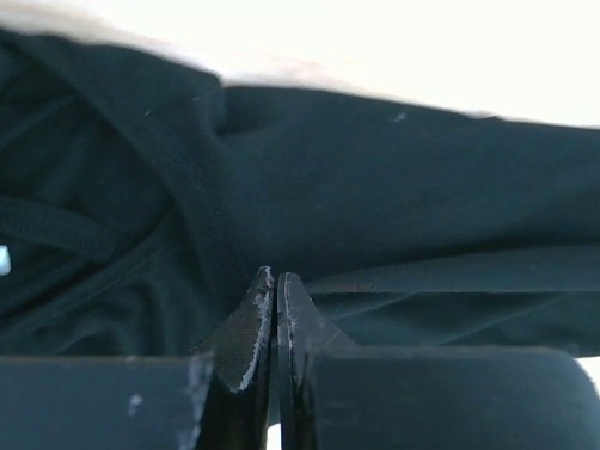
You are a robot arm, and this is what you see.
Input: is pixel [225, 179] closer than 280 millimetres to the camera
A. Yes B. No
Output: A
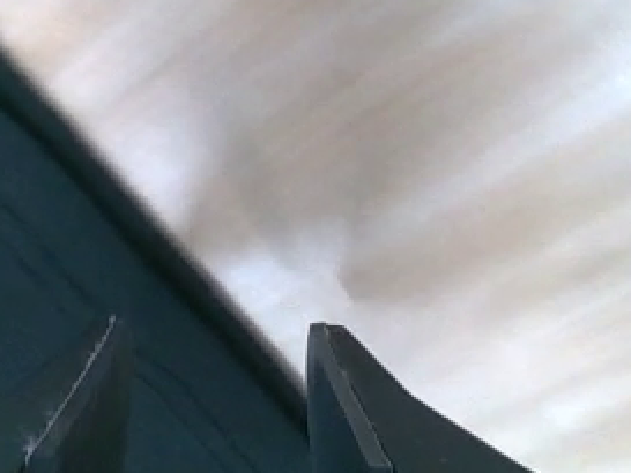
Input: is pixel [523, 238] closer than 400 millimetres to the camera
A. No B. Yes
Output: B
